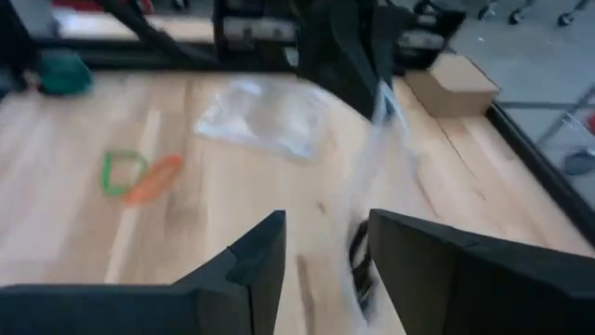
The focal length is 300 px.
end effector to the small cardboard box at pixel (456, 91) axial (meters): 0.38
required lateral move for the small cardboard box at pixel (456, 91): right
